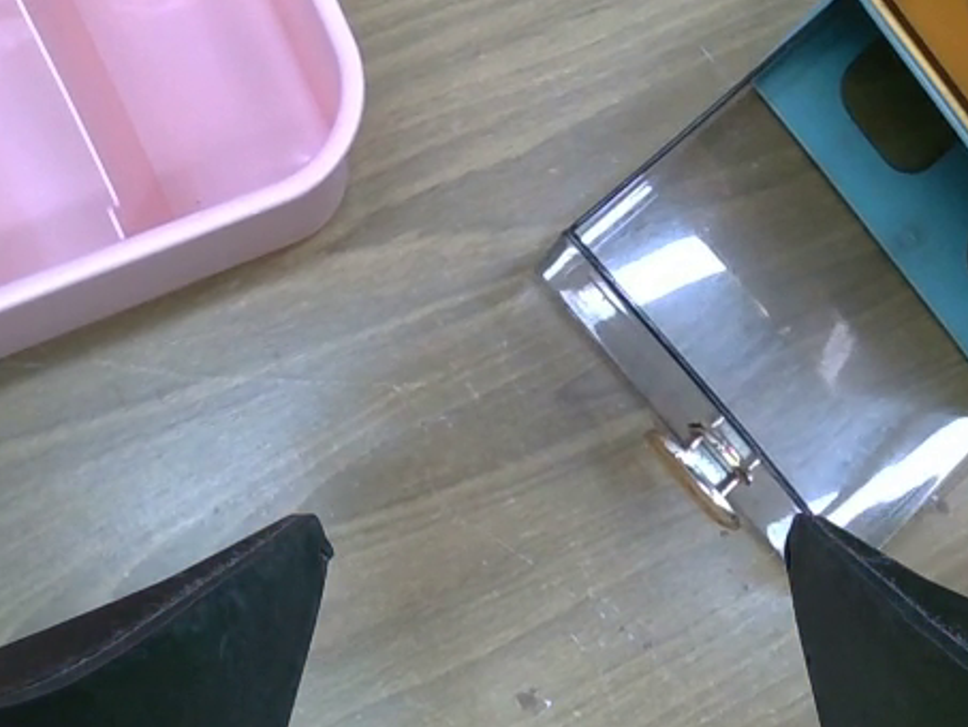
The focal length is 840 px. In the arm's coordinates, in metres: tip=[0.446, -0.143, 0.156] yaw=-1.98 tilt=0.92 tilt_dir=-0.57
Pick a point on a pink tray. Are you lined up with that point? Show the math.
Pink tray: pixel (133, 78)
Spot straight below the gripper: (488, 496)
Offset right in the picture ≈ -0.108 m
Offset up in the picture ≈ 0.129 m
Picture right, in the arm's axes = (cos(yaw), sin(yaw)) = (cos(-1.98), sin(-1.98)) = (-0.398, -0.917)
Picture up, in the arm's axes = (-sin(yaw), cos(yaw)) = (0.917, -0.398)
Move = offset right · picture right + offset up · picture up = -0.108 · (-0.398, -0.917) + 0.129 · (0.917, -0.398) = (0.161, 0.048) m
New position = tip + move = (0.446, -0.143) + (0.161, 0.048) = (0.607, -0.095) m
Length of the move = √(0.161² + 0.048²) = 0.168 m
Lined up (within 0.02 m)? 0.168 ≥ 0.02, so no
